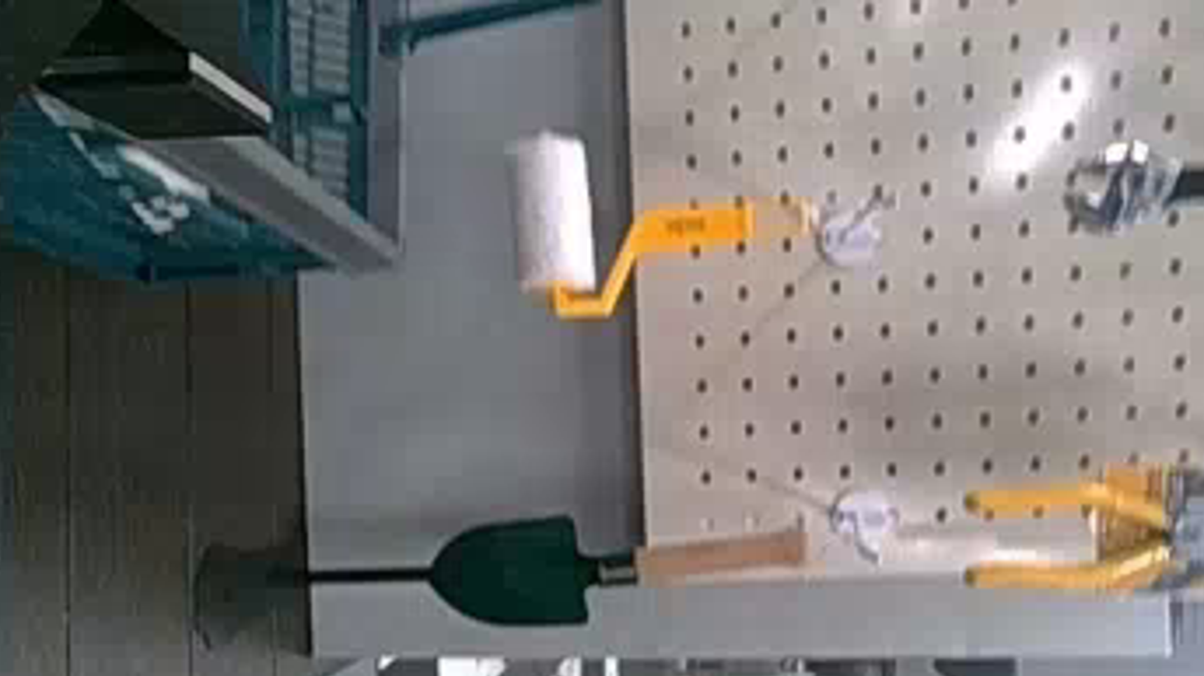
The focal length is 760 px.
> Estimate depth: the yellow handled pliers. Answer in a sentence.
Looking through the camera, the yellow handled pliers is about 37.8 cm away.
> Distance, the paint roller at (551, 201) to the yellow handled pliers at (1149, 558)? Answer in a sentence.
The vector from the paint roller at (551, 201) to the yellow handled pliers at (1149, 558) has a length of 35.4 cm.
